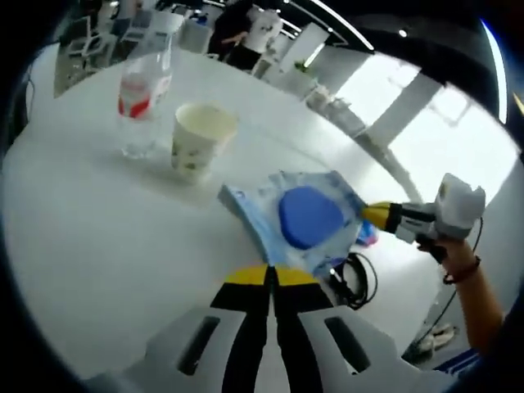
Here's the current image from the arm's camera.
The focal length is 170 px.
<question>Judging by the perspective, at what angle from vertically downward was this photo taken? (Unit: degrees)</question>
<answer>48 deg</answer>
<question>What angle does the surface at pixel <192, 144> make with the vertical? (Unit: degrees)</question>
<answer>6 deg</answer>
